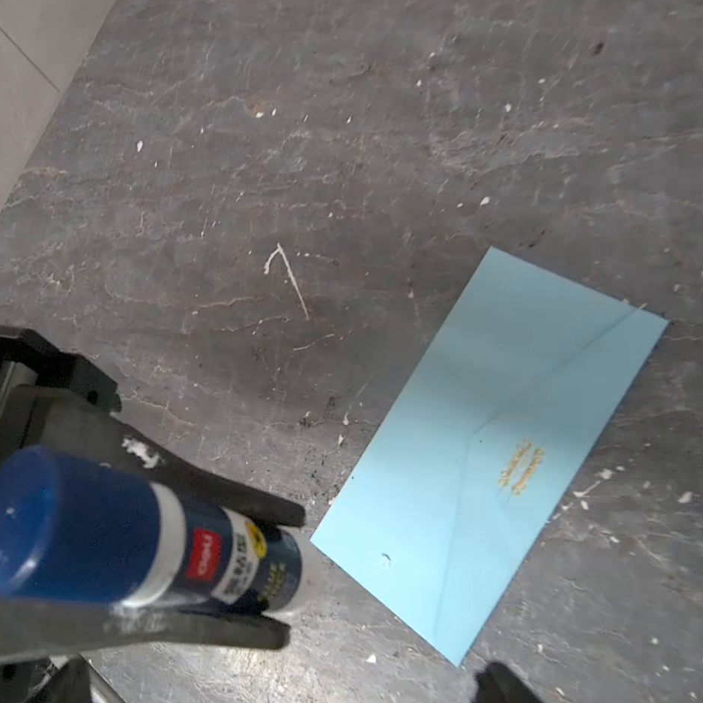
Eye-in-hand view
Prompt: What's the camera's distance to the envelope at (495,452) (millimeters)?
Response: 305 mm

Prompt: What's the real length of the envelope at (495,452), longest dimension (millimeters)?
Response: 220 mm

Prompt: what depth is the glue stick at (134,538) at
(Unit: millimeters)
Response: 96 mm

